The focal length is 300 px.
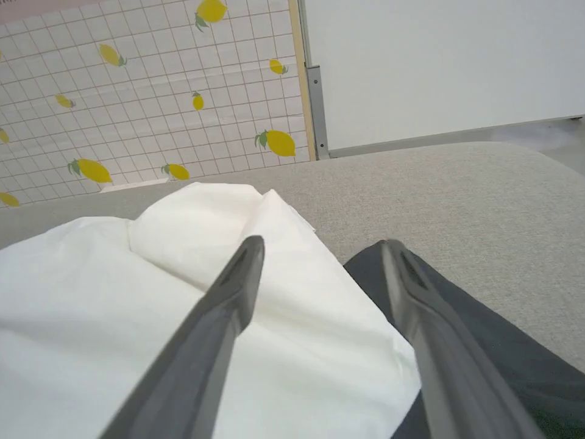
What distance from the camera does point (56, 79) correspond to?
2.601 ft

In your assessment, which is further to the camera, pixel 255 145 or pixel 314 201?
pixel 255 145

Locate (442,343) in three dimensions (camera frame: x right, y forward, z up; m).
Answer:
(0.034, 0.065, -0.028)

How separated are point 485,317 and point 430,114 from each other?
1.009m

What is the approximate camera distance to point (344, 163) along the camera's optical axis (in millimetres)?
406

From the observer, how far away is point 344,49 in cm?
90.5

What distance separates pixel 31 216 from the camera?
1.369 feet

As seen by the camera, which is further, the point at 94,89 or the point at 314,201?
the point at 94,89

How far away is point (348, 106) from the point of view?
3.301 feet

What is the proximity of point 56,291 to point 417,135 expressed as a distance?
3.629ft

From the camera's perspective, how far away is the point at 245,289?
8.6 cm

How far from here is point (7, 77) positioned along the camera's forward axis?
785 millimetres

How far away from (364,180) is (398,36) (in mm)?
771

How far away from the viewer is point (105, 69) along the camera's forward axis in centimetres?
78.1

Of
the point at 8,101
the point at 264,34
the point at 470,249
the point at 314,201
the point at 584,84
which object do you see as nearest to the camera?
the point at 470,249

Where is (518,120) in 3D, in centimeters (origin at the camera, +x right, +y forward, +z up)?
(82.6, 103.0, 36.2)

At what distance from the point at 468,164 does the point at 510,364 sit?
0.881ft

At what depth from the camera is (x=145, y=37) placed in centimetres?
74.2

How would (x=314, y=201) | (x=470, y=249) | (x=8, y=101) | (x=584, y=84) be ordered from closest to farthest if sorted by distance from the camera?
(x=470, y=249) → (x=314, y=201) → (x=8, y=101) → (x=584, y=84)

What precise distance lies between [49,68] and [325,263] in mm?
954

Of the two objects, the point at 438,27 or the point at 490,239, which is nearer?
the point at 490,239

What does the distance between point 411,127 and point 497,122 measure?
32.1 cm

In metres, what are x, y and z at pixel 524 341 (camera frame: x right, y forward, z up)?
(0.138, 0.168, -0.073)
